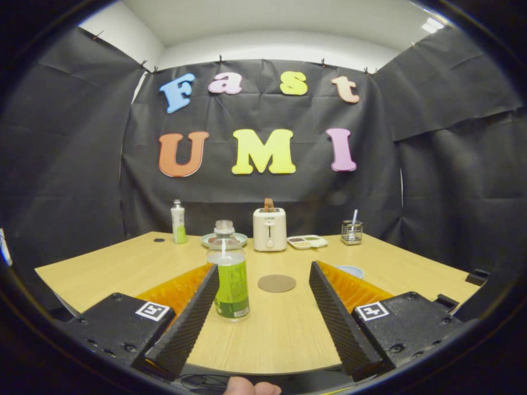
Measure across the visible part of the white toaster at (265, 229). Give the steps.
True size ≈ 12.2 cm
Edge pixels: (253, 230), (285, 229)
Size in the image = sqrt((285 - 253)^2 + (230 - 229)^2) = 32 px
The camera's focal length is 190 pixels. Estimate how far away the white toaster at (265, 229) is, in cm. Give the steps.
Distance = focal length * true size / size in the image = 190 * 12.2 / 32 = 72.4 cm
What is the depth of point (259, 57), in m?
1.03
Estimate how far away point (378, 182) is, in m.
0.97
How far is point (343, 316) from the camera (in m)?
0.06
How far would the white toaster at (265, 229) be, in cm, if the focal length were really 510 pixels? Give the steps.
Distance = focal length * true size / size in the image = 510 * 12.2 / 32 = 194.4 cm
